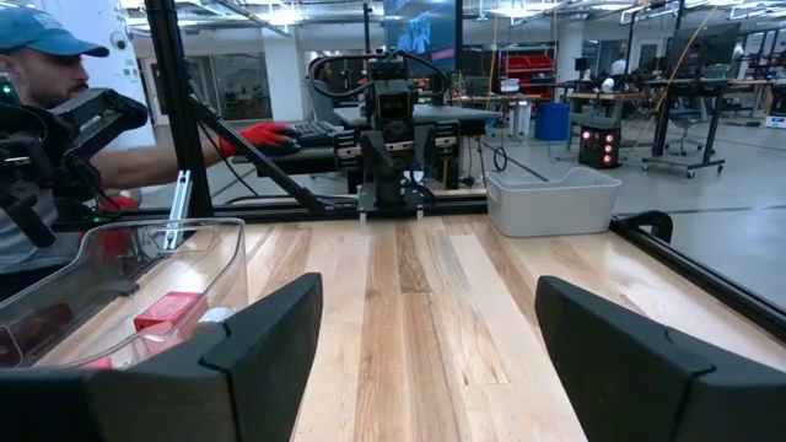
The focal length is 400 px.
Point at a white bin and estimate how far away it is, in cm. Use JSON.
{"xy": [566, 206], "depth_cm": 62.8}
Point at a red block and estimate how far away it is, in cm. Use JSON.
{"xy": [170, 307], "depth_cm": 41.0}
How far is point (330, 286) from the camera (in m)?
0.52
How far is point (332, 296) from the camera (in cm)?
49.1
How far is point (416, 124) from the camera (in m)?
0.56
